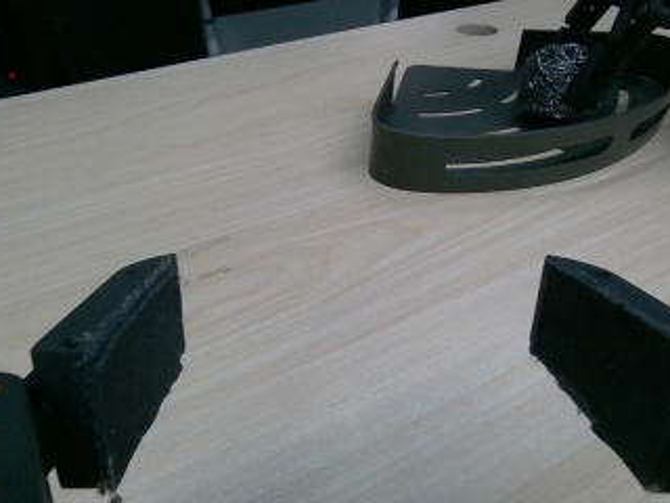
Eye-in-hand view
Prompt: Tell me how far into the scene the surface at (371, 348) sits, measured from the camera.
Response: I'd estimate 21.2 centimeters.

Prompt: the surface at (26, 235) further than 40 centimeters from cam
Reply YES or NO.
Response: NO

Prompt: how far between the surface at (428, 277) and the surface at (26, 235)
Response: Around 24.8 centimeters.

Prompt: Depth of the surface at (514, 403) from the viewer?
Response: It's about 19.0 centimeters away.

